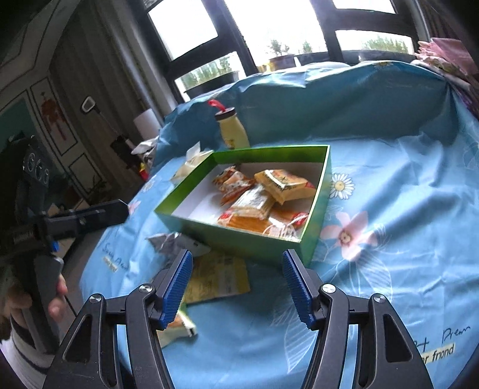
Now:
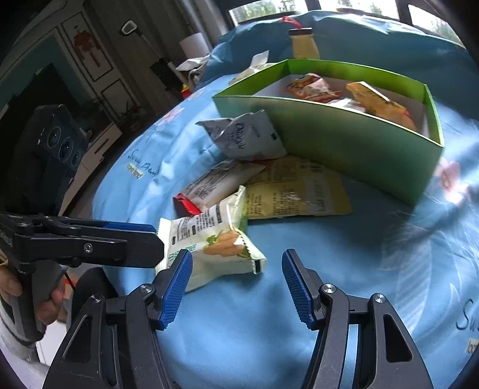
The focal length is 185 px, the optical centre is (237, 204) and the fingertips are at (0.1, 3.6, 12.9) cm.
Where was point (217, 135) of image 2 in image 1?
[159, 247]
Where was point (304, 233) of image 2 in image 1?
[219, 309]
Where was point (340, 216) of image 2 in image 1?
[242, 295]
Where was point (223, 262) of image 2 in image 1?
[173, 331]
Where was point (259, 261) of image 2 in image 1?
[192, 329]
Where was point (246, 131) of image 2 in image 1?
[176, 246]
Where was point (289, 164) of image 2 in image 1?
[210, 261]
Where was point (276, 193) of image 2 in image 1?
[200, 285]
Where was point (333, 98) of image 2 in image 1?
[246, 189]
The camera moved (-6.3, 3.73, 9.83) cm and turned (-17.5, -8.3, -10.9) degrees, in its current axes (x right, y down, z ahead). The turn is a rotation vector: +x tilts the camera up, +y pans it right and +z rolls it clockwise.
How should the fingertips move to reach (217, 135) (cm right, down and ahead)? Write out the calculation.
Same point in image 1: (159, 247)
Lens distortion: too large to triangulate
Depth ≈ 19.4 cm
Right of the camera ≈ -2.3 cm
Down from the camera ≈ -7.7 cm
Offset = (right, down, depth) - fingertips = (-2.3, -7.7, 19.4) - (0.1, 3.6, 12.9) = (-2.4, -11.3, 6.5) cm
Would the fingertips close on that exact spot? no
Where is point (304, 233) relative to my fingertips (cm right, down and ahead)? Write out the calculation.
Same point in image 1: (219, 309)
Lens distortion: too large to triangulate
Depth ≈ 14.3 cm
Right of the camera ≈ 5.5 cm
Down from the camera ≈ 2.3 cm
Offset = (right, down, depth) - fingertips = (5.5, 2.3, 14.3) - (0.1, 3.6, 12.9) = (5.4, -1.3, 1.4) cm
Would the fingertips close on that exact spot? no
